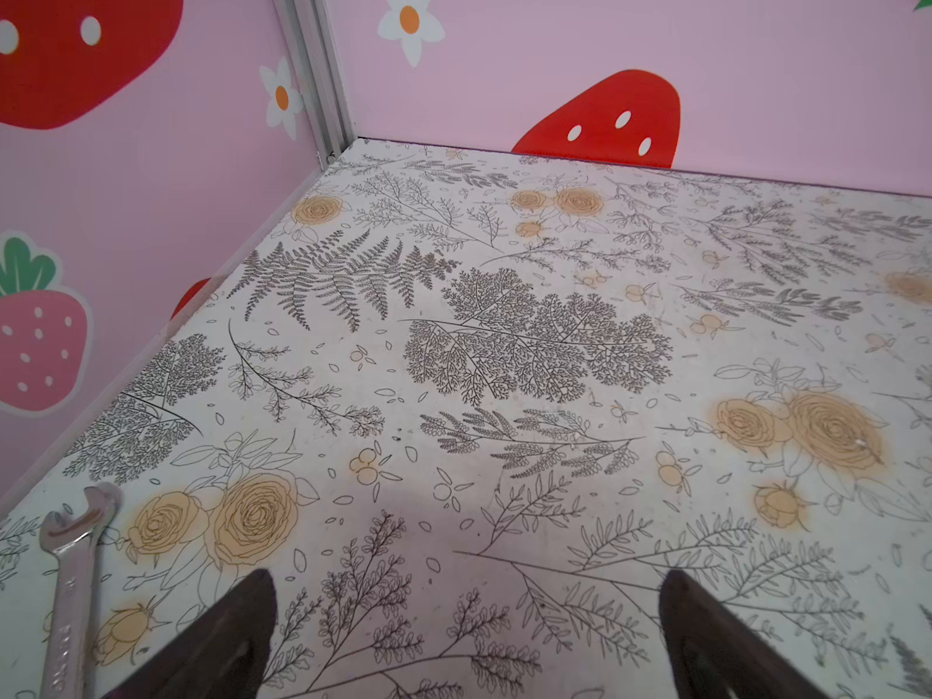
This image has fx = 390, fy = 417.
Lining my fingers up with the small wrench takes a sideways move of 170 millimeters to the left.
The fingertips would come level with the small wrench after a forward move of 58 millimeters.
